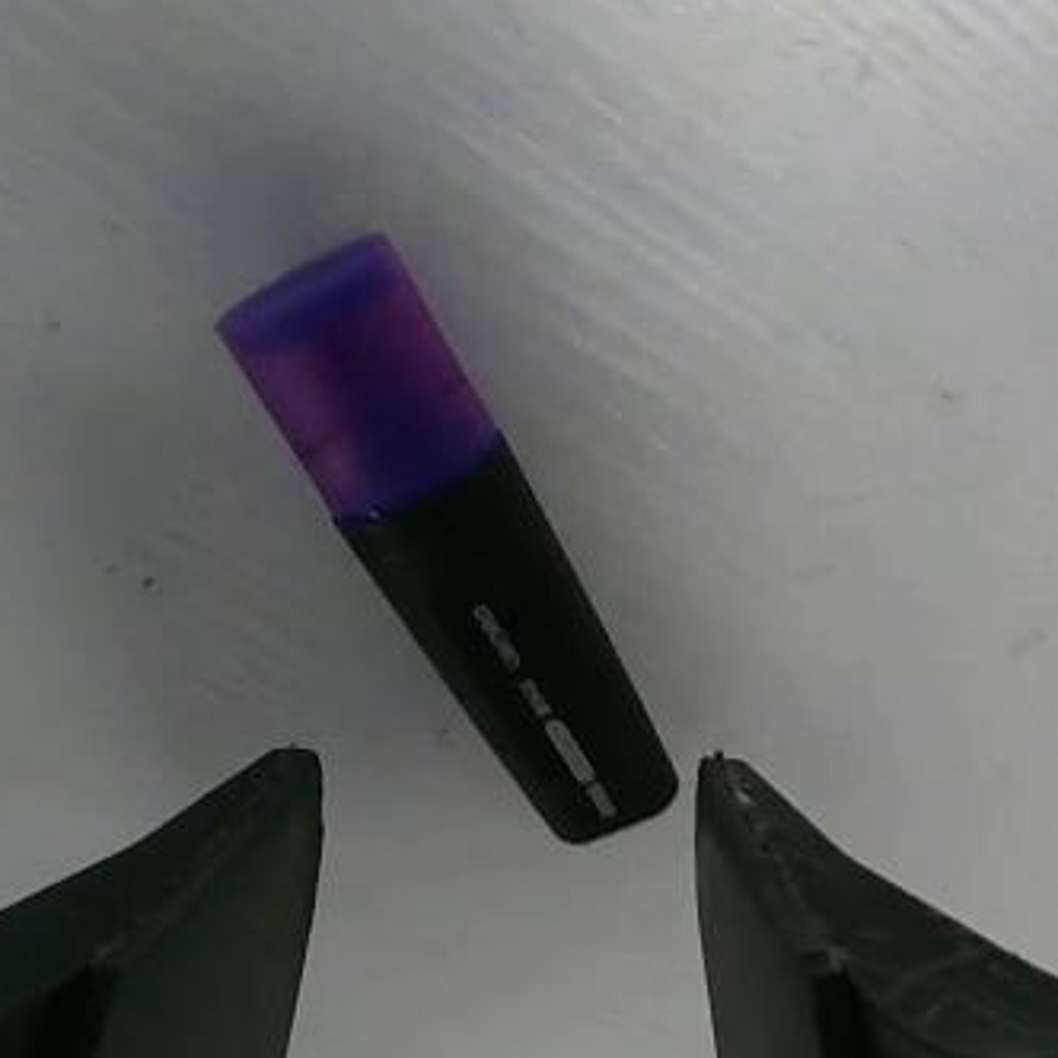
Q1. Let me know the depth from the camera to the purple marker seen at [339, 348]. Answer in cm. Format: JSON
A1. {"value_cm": 16.2}

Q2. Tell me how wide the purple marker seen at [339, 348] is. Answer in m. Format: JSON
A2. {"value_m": 0.025}

